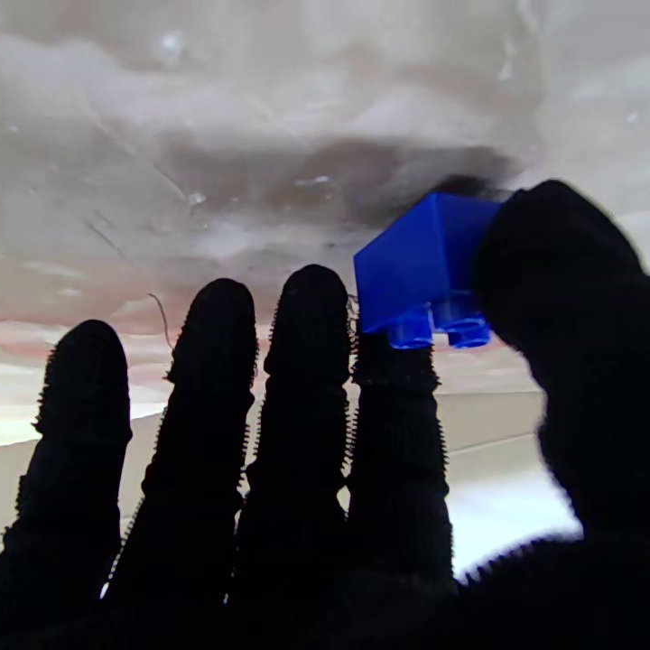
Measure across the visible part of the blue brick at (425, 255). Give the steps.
Actual span: about 3.5 cm
Endpoints: (417, 347), (431, 193)
Apparent span = sqrt((431 - 417)^2 + (347 - 193)^2) = 155 px
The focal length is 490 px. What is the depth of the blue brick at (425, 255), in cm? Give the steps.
Depth = focal length * actual span / apparent span = 490 * 3.5 / 155 = 11.1 cm
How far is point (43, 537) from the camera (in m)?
0.103
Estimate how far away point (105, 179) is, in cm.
10.0
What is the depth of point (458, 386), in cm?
33.1
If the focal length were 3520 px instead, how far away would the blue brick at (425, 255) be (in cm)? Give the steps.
Depth = focal length * actual span / apparent span = 3520 * 3.5 / 155 = 79.5 cm
